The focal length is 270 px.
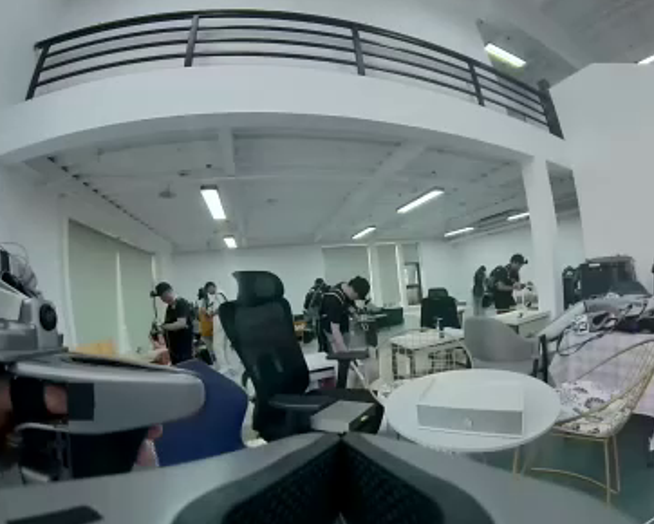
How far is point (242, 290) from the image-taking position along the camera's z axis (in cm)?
126.5

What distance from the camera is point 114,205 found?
359.5 cm

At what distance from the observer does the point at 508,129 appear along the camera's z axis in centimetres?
268.4

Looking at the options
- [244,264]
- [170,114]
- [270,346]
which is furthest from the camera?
[244,264]

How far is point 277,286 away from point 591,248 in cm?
403.3

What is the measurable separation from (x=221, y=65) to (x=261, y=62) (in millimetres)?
502

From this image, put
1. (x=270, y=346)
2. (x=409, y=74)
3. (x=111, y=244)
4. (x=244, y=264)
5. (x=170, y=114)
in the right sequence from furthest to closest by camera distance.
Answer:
(x=244, y=264) → (x=111, y=244) → (x=409, y=74) → (x=170, y=114) → (x=270, y=346)

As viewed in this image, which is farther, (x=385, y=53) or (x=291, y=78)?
(x=385, y=53)

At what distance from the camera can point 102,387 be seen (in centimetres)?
10.4

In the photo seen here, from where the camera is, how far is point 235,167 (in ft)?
10.749

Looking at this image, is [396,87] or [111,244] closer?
[396,87]

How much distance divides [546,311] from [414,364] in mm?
1935

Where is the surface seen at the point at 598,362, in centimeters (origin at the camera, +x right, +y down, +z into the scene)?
(135.1, 45.4, 92.2)

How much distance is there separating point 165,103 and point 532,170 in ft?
12.528

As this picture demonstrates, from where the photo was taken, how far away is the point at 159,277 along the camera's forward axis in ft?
17.604

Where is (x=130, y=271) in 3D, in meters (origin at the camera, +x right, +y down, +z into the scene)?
(-3.719, 0.092, 4.648)

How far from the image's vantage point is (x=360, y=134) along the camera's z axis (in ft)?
9.396

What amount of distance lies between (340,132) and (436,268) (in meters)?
3.938

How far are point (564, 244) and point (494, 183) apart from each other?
2740mm

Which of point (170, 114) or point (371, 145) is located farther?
point (371, 145)

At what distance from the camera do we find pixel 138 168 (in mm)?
2821

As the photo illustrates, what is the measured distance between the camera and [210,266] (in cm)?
572.6

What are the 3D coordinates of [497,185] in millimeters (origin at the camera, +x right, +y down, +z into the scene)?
(2785, -1349, 4022)
